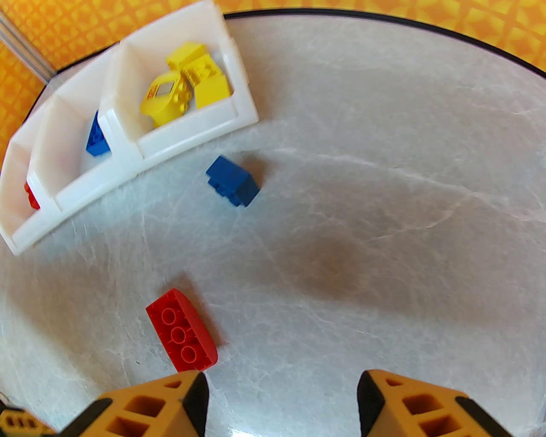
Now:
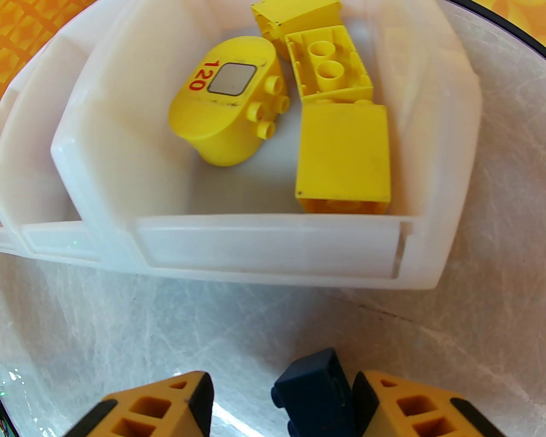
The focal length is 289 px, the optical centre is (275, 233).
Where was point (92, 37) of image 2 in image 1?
[79, 93]
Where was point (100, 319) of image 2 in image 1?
[113, 234]
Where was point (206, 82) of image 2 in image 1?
[154, 93]
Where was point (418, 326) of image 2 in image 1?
[272, 149]
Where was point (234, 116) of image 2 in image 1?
[169, 100]
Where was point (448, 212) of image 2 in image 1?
[241, 86]
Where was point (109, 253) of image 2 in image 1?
[125, 162]
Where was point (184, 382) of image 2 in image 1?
on the gripper
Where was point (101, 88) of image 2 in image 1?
[116, 95]
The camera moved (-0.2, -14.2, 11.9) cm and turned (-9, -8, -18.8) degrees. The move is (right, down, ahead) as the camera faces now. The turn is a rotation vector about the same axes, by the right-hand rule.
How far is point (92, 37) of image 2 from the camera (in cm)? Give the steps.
In image 1: (79, 93)
Lens distortion: too large to triangulate
Estimated depth ≈ 13.9 cm
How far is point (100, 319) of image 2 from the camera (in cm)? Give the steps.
In image 1: (113, 234)
Lens distortion: too large to triangulate
Estimated depth ≈ 15.0 cm
